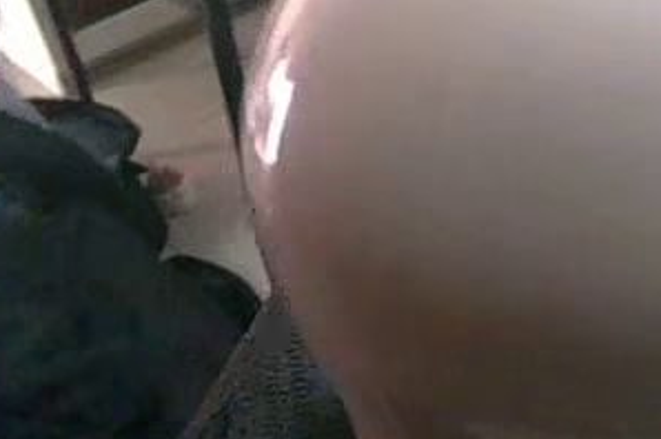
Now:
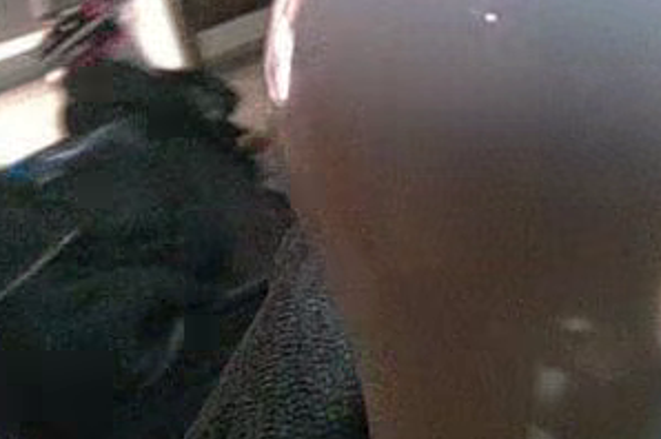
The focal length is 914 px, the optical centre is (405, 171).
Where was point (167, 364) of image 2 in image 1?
out of view
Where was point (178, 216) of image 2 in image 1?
[94, 349]
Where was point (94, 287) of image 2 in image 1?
out of view
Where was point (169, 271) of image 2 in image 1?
out of view
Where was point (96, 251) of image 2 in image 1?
out of view
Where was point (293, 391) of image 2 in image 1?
on the gripper
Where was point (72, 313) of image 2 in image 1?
out of view
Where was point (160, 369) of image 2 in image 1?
out of view
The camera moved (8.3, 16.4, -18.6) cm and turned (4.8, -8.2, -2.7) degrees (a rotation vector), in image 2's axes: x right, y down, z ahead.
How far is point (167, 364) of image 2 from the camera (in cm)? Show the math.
Match in image 1: out of view, so can't triangulate
Depth ≈ 87.2 cm
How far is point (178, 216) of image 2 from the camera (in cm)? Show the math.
Match in image 1: (94, 349)
Lens distortion: small
Without the rotation = (94, 349) rotated by (-4.8, 8.2, 2.7) degrees = (220, 410)
Shift in y = 410 - 216 = 194 px
Pixels from centre = 410 - 171 = 239 px
Depth = (focal length * move down - pixels from centre * move ahead) / shift = (914 * 16.4 - 239 * (-18.6)) / 194 = (14989.6 - (-4445.4)) / 194 = 19435 / 194 = 100.2 cm
